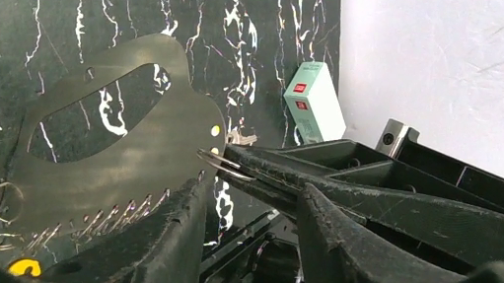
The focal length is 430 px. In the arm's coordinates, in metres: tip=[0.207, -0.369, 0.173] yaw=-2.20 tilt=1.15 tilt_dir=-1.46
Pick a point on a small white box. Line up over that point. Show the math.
Small white box: pixel (311, 98)
Going straight down, the gripper lands at: (4, 139)
Error right in the picture ≈ 0.313 m
Error up in the picture ≈ -0.006 m (as if seen from straight overhead; perspective puts the point's pixel above the landing spot)
Picture right, in the arm's axes = (cos(yaw), sin(yaw)) = (cos(-2.20), sin(-2.20)) = (-0.589, -0.808)
Picture up, in the arm's axes = (-sin(yaw), cos(yaw)) = (0.808, -0.589)
Move = error right × picture right + error up × picture up = 0.313 × (-0.589, -0.808) + (-0.006) × (0.808, -0.589) = (-0.189, -0.249) m
Target = tip + move = (0.207, -0.369) + (-0.189, -0.249) = (0.018, -0.618) m
Distance to move = √((-0.189)² + (-0.249)²) = 0.313 m
Lined up before moving (within 0.02 m)? 0.313 ≥ 0.02, so no
